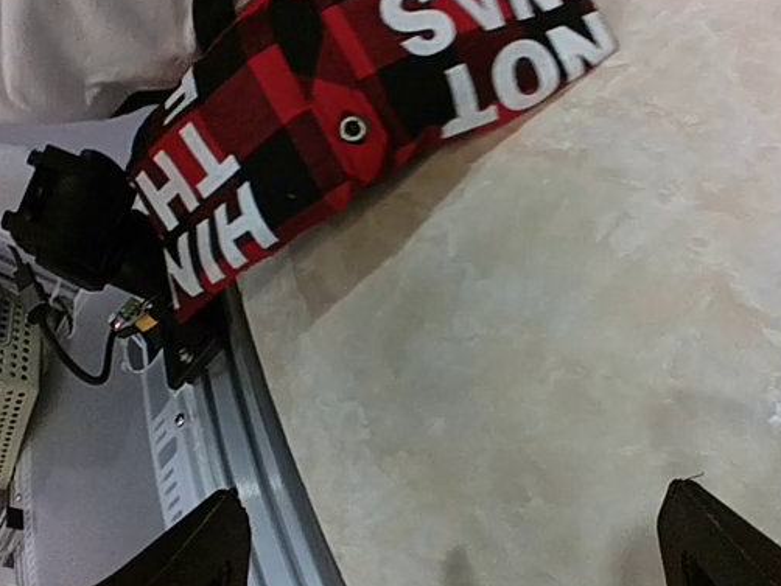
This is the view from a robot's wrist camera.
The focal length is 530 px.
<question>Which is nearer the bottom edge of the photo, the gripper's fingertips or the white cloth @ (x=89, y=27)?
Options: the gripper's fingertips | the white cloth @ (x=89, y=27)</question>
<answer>the gripper's fingertips</answer>
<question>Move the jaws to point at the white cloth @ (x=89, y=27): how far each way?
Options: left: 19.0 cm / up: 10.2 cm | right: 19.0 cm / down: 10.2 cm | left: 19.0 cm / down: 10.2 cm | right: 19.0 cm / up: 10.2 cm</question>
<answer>left: 19.0 cm / up: 10.2 cm</answer>
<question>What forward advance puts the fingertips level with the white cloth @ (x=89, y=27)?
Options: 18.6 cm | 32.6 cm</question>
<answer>18.6 cm</answer>
